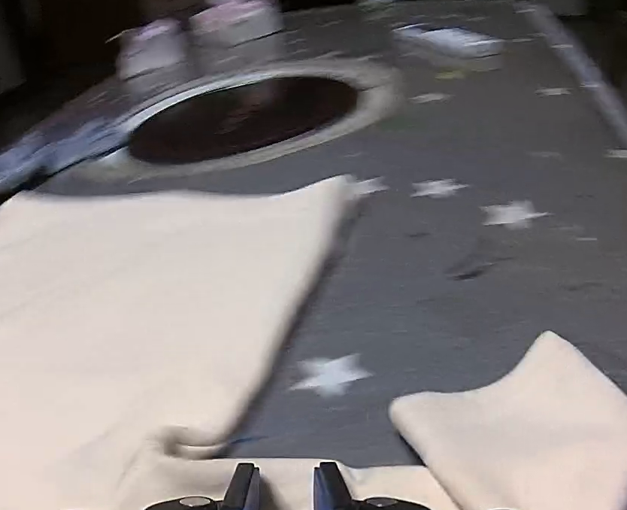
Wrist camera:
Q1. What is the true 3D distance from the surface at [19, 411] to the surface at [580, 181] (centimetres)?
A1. 33.0

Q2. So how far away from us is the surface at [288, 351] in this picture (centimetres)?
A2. 22.6

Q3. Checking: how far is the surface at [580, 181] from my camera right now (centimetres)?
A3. 31.7

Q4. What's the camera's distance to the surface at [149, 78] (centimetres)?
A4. 74.8

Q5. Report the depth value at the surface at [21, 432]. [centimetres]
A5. 20.0

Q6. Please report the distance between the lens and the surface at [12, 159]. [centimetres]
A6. 49.2

